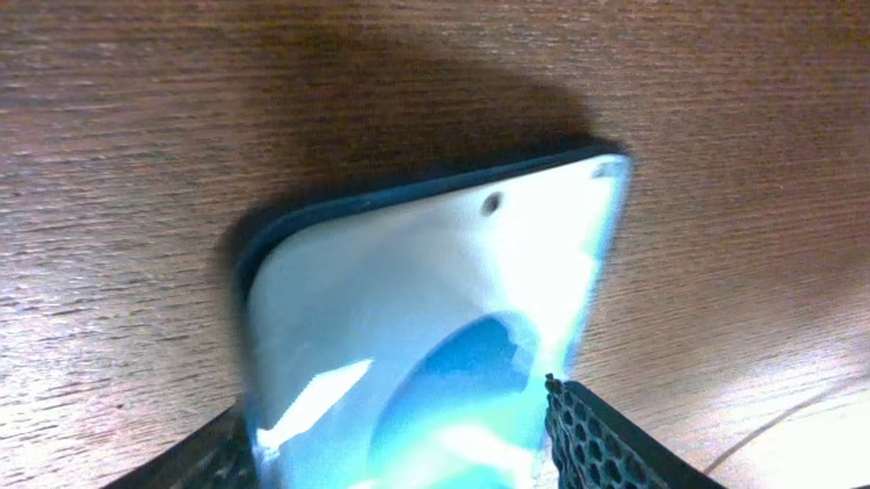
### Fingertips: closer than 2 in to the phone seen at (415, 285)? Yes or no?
Yes.

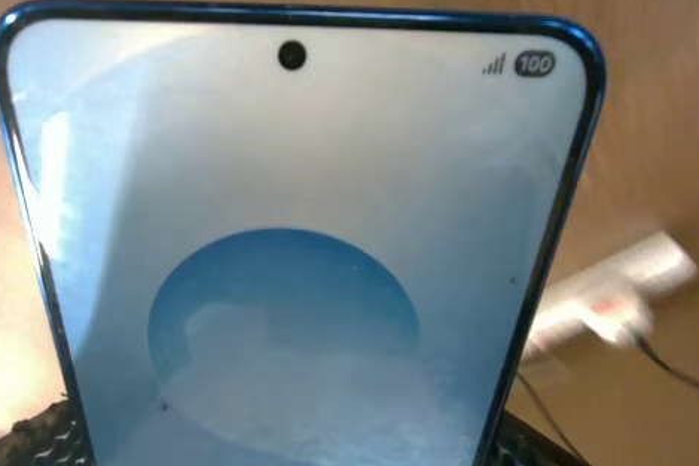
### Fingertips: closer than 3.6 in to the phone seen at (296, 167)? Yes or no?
Yes.

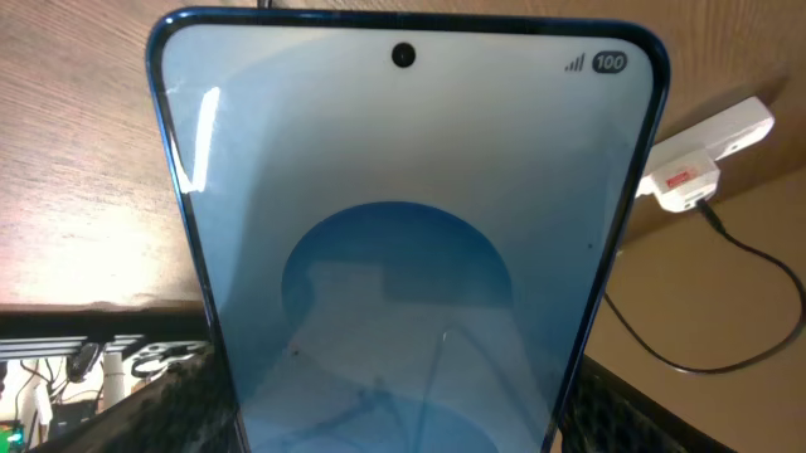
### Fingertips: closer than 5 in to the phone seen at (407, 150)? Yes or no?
Yes.

